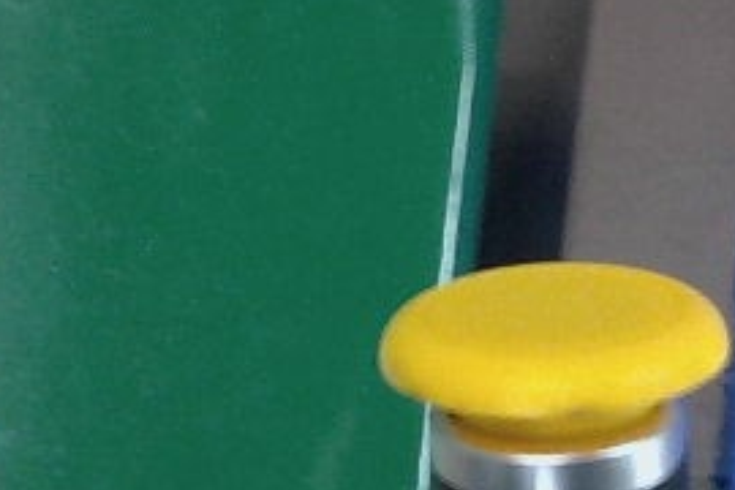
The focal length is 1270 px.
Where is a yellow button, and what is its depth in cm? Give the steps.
Location: (543, 352)
Edge pixels: (382, 347), (725, 358)
Size in pixels = √((725 - 382)² + (358 - 347)²) = 343 px
Real size ≈ 4.0 cm
Distance from the camera = focal length × real size / size in pixels = 1270 × 4.0 / 343 = 14.8 cm
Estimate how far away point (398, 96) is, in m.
0.302
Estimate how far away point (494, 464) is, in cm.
13.6
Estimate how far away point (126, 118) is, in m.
0.292
